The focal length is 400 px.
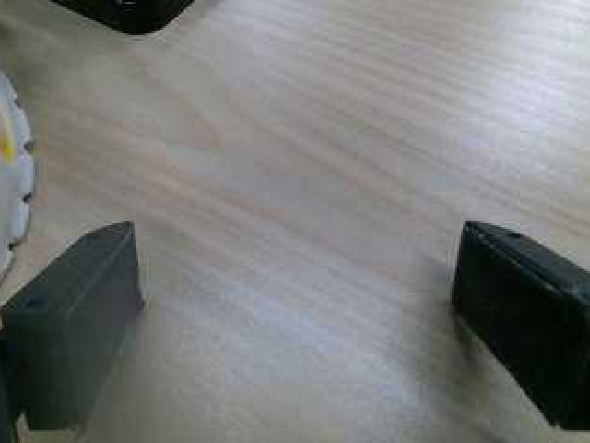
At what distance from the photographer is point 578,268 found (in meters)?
0.072

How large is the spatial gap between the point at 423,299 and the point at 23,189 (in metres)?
0.114

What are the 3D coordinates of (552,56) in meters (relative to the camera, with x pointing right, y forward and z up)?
(0.093, 0.154, 0.060)

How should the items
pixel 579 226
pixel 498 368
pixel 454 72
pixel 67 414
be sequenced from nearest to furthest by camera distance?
pixel 67 414 < pixel 498 368 < pixel 579 226 < pixel 454 72

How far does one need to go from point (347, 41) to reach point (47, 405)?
146mm

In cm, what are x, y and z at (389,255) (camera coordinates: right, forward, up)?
(2.5, 11.1, -0.9)

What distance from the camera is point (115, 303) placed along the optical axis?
7.5cm

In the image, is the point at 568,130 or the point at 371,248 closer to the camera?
the point at 371,248

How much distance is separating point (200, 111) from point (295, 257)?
0.061 metres

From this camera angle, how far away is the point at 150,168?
119mm

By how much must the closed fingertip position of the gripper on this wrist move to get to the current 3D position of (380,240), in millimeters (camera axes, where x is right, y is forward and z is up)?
(24, 0, 1)

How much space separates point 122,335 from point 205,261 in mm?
31

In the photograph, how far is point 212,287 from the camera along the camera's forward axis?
103mm

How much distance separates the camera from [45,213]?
0.360 ft

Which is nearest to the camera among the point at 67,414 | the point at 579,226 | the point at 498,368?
the point at 67,414

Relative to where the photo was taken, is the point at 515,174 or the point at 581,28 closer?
the point at 515,174

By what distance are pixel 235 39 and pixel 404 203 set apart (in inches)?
3.50

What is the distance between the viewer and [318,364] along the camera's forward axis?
3.78 inches

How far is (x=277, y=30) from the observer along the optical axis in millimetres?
153

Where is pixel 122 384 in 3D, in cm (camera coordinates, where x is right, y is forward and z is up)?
(-4.0, 9.0, -3.8)

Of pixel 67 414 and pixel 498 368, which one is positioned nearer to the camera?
pixel 67 414

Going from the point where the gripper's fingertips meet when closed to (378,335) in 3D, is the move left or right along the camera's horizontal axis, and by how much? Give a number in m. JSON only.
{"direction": "right", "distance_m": 0.021}

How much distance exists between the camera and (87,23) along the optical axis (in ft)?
0.491

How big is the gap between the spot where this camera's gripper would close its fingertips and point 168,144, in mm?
51

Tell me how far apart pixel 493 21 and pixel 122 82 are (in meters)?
0.143

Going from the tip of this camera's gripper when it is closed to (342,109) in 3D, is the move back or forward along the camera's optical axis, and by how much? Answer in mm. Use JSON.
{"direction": "forward", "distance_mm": 23}

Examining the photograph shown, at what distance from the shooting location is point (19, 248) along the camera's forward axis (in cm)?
10.4
